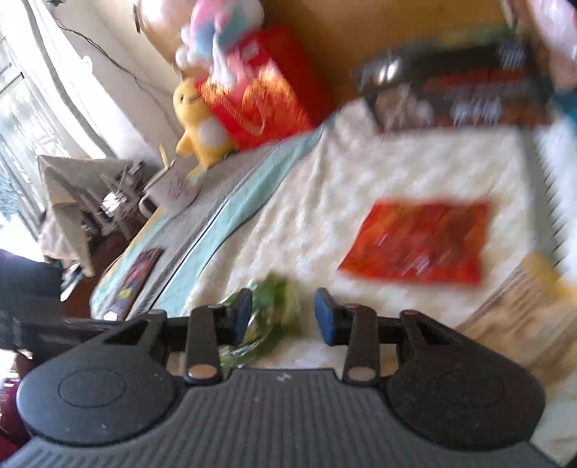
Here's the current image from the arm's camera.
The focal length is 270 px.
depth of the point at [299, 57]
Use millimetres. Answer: Roughly 402 millimetres.
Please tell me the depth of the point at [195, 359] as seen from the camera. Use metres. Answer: Roughly 0.061 metres.
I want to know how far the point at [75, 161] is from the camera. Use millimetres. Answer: Roughly 655 millimetres.
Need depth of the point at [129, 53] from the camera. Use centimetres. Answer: Roughly 63.3 centimetres.
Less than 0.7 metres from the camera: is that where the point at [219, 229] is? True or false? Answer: True.
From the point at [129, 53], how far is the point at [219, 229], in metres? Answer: Roughly 0.785 metres.
